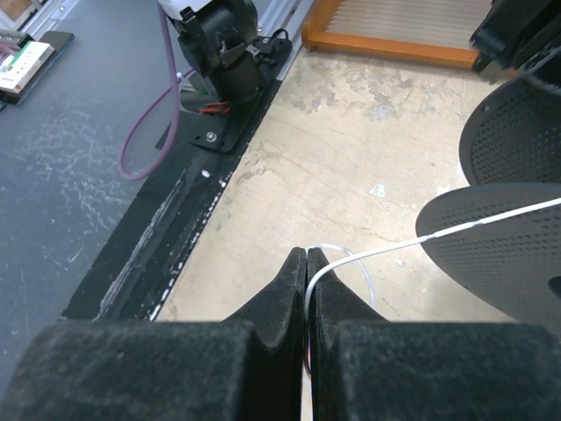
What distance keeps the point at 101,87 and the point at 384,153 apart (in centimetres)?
47.0

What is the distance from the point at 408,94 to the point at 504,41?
0.361 m

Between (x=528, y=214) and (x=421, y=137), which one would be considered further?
(x=421, y=137)

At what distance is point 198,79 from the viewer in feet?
1.862

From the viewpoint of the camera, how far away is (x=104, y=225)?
0.496 m

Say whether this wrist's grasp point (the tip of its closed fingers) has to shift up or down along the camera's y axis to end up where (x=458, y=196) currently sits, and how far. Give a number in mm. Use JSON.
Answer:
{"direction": "up", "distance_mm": 24}

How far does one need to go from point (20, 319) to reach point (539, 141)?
0.545 m

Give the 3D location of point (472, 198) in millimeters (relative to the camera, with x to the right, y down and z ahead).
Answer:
(81, -5, 155)

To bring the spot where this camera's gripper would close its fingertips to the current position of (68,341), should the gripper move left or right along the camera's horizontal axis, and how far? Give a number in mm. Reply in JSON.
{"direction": "left", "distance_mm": 29}

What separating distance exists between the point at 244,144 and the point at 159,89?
0.624ft

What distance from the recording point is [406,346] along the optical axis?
1.26 inches

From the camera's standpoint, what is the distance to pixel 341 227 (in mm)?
406

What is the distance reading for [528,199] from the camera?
132mm

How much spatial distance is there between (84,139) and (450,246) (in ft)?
1.822

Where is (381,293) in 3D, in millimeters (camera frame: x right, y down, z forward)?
(99, 80, 362)

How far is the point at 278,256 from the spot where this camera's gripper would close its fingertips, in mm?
266

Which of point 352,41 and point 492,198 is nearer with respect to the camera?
point 492,198

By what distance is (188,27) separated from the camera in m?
0.393

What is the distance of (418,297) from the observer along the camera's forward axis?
34.9cm

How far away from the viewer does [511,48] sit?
12.1 centimetres

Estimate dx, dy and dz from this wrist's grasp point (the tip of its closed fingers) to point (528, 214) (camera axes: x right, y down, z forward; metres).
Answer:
(0.084, -0.016, -0.012)

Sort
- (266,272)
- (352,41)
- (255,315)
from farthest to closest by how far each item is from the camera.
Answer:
(352,41)
(266,272)
(255,315)

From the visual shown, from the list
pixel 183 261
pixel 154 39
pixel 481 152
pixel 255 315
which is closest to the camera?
pixel 255 315

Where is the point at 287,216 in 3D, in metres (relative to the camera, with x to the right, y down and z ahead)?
(0.008, 0.007, 0.432)

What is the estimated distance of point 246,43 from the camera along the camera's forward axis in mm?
435

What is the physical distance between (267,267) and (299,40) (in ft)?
1.130

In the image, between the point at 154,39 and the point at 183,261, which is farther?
the point at 154,39
